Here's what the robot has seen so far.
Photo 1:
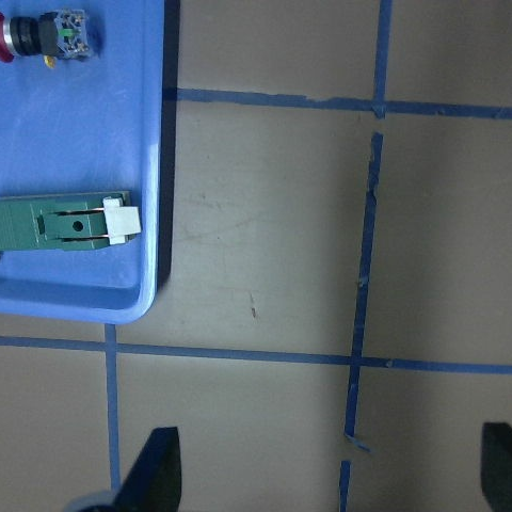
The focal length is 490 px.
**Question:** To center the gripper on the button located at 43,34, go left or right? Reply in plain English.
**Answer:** The button located at 43,34 lies to the gripper's left.

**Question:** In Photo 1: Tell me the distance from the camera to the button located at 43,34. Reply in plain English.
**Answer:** The z-distance from the camera to the button located at 43,34 is 38.6 centimeters.

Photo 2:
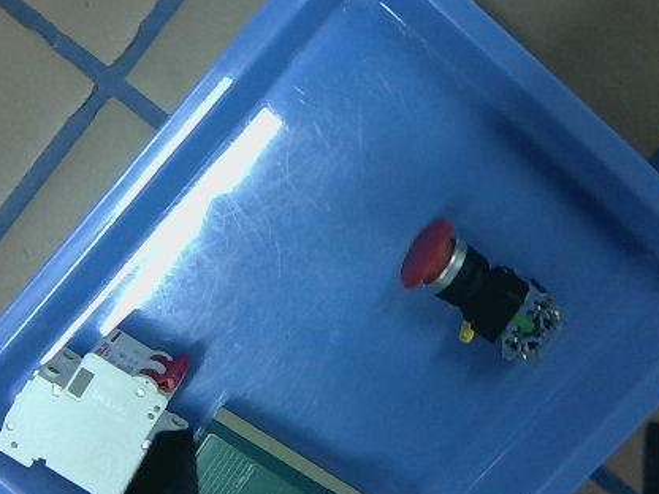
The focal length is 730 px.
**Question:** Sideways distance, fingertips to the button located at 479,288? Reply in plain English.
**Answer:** Taken left-right from the claw, the button located at 479,288 is located 4.3 centimeters right.

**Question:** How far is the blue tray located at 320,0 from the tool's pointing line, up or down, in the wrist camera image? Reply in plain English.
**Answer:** To line the gripper up with the blue tray located at 320,0 in its own frame, it must move 11.9 centimeters up.

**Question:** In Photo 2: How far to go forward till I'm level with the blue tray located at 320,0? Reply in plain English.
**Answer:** The remaining forward travel before the fingers are even with the blue tray located at 320,0 is 19.7 centimeters.

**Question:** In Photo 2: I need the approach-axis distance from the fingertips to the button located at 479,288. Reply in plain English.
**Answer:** Ignoring sideways offset, the button located at 479,288 is ahead of the fingertips along the approach axis by 18.6 centimeters.

